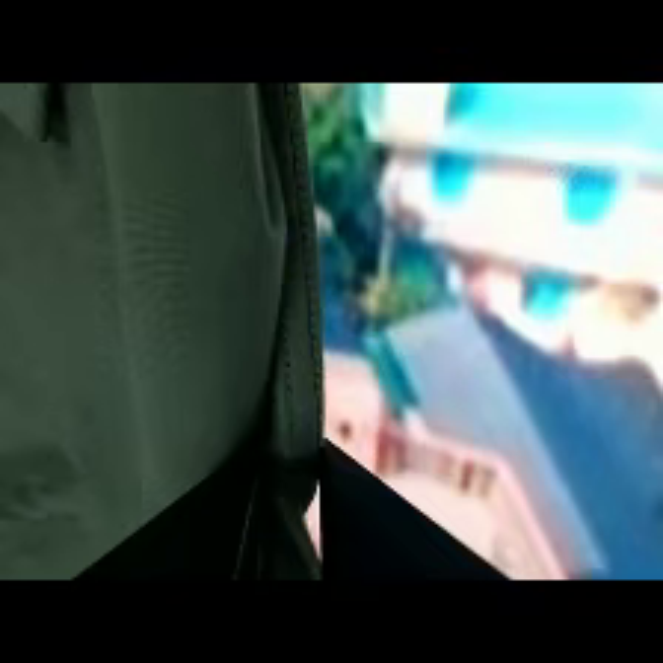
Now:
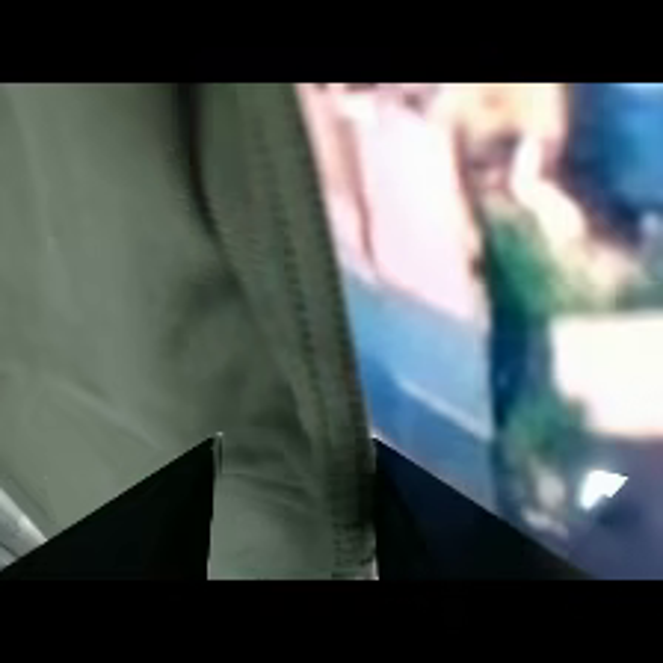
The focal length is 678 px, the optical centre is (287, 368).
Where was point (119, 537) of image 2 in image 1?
on the gripper
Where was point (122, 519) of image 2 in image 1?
on the gripper
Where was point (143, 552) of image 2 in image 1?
on the gripper
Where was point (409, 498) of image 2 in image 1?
on the gripper
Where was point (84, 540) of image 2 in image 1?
on the gripper
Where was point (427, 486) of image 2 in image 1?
on the gripper
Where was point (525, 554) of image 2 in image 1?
on the gripper
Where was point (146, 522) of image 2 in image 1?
on the gripper
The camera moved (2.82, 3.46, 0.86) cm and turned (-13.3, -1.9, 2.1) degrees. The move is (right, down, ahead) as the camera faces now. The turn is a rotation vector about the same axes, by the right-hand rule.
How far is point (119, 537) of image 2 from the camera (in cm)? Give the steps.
Match in image 1: it moves with the camera, so can't triangulate
Estimated depth ~ 13.4 cm
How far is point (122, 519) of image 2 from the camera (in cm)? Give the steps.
Match in image 1: it moves with the camera, so can't triangulate
Estimated depth ~ 14.2 cm
